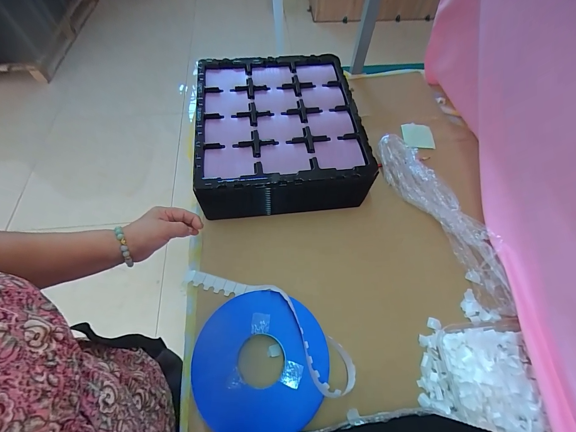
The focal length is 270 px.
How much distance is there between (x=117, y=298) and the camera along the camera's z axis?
127.2 centimetres

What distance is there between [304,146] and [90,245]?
39.3cm

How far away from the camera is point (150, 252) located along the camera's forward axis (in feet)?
1.344

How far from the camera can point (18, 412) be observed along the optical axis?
6.98 inches

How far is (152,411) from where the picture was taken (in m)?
0.363

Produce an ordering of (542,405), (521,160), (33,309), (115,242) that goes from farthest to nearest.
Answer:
(521,160)
(542,405)
(115,242)
(33,309)

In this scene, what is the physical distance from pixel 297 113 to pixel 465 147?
472 millimetres

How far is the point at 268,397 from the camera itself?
392 millimetres

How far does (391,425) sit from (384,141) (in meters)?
0.527

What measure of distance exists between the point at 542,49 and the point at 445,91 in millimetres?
297

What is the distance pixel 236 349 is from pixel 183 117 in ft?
6.856

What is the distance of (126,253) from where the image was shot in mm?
389

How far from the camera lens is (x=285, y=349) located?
1.396ft

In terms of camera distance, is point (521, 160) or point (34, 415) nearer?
point (34, 415)

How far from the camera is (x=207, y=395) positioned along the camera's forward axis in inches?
15.35

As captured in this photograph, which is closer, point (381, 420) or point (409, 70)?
point (381, 420)

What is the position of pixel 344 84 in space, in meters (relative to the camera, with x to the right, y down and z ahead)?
(0.133, -0.310, 0.634)

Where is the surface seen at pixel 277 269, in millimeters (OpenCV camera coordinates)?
(-28, 140, 706)

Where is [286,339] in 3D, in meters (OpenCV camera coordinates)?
(-0.003, 0.198, 0.431)

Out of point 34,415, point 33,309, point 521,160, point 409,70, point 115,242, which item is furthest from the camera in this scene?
point 409,70

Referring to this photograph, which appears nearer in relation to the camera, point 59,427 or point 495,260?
point 59,427

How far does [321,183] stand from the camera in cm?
49.6

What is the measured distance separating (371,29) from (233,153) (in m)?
0.585
